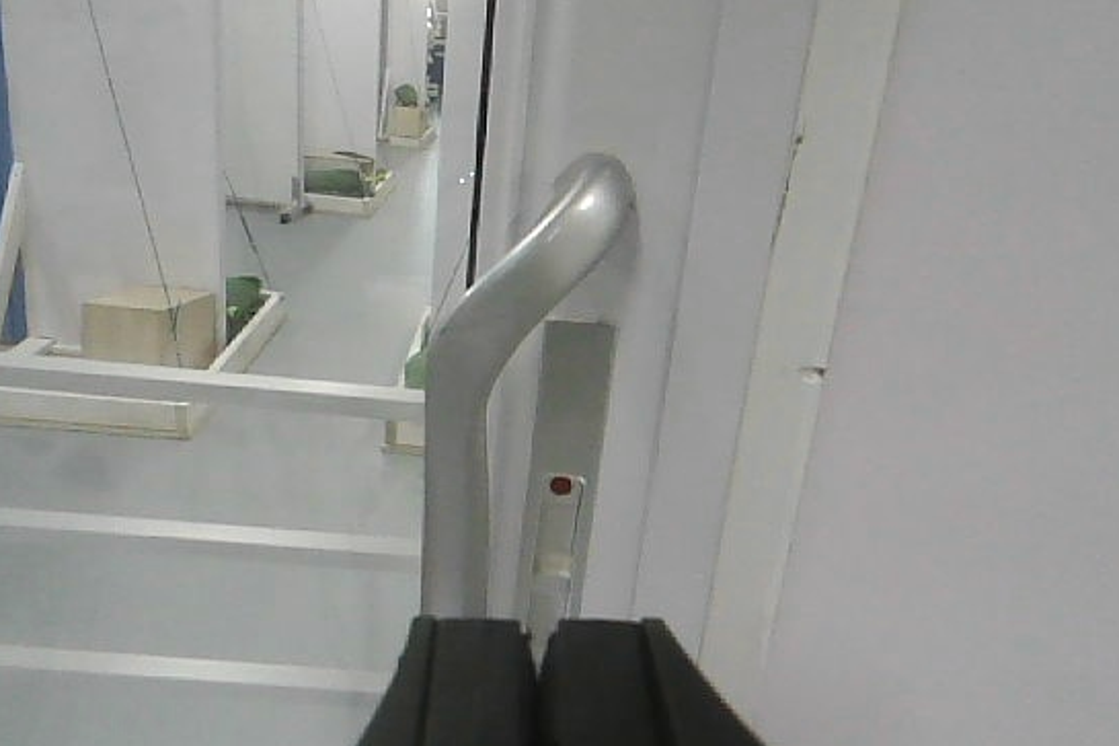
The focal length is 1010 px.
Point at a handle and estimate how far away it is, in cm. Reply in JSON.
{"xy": [559, 251], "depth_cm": 31.5}
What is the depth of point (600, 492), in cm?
40.3
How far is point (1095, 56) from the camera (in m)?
0.340
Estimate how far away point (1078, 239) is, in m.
0.365
